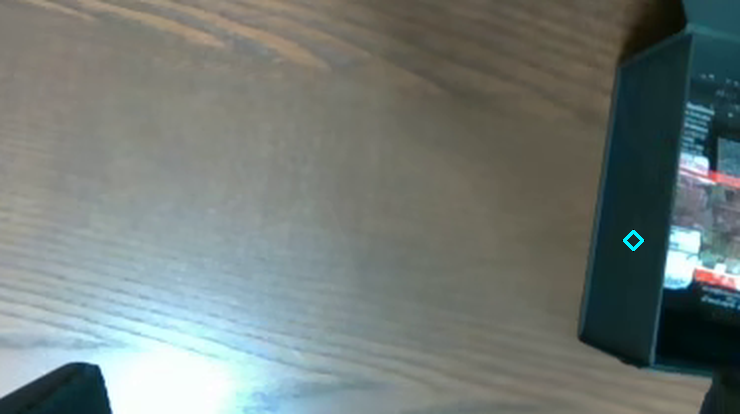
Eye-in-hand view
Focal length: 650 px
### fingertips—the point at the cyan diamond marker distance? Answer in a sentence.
It measures 30.4 cm.

